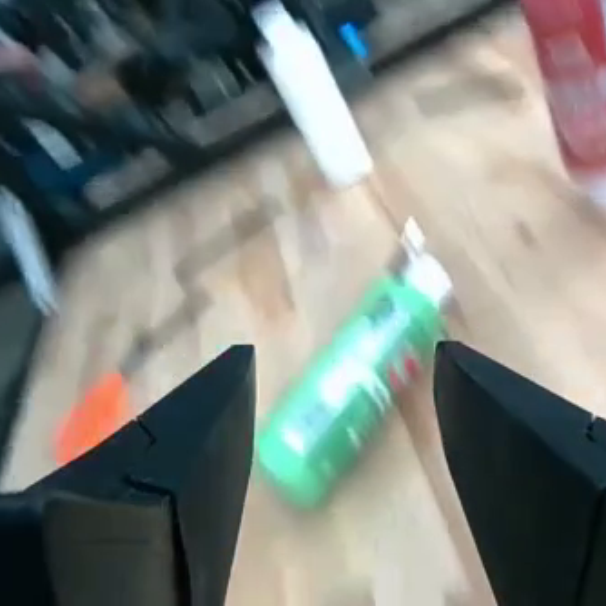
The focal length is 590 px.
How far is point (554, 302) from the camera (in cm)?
35.2
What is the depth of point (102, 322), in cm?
58.8
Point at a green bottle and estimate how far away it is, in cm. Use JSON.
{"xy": [329, 414], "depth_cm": 31.1}
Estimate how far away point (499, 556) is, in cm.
8.0
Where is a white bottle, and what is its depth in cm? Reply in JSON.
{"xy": [293, 58], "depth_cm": 51.1}
